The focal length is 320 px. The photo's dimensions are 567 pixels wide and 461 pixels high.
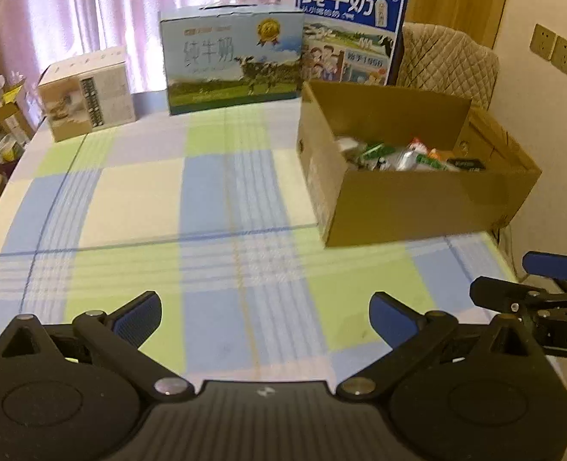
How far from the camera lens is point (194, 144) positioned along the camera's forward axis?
0.525m

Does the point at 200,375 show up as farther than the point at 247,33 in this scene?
No

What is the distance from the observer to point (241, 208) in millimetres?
437

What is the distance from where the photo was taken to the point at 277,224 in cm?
42.3

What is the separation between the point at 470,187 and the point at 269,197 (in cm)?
27.6

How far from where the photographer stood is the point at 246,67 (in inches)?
22.08

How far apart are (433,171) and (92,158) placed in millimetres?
530

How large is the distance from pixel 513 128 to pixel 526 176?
0.592 m

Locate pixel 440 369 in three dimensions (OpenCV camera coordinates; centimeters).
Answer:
(3.7, 3.2, 6.3)

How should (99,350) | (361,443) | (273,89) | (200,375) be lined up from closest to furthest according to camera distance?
1. (361,443)
2. (99,350)
3. (200,375)
4. (273,89)

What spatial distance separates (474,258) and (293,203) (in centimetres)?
28.0

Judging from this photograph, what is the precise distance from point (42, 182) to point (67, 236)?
0.157m

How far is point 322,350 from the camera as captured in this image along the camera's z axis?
12.31 inches

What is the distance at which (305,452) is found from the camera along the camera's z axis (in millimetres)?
45

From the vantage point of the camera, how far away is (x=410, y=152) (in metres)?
0.464

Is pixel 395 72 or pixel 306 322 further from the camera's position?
pixel 395 72

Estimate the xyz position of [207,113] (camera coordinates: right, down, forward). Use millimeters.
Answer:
(-150, -232, 592)

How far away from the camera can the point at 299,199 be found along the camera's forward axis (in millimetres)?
458

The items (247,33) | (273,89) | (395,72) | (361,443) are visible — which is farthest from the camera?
(395,72)

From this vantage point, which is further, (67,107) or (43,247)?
(67,107)

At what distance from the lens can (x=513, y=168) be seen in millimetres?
415

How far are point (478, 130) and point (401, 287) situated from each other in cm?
34.7

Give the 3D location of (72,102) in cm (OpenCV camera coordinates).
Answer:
(-39.2, -23.6, 46.6)
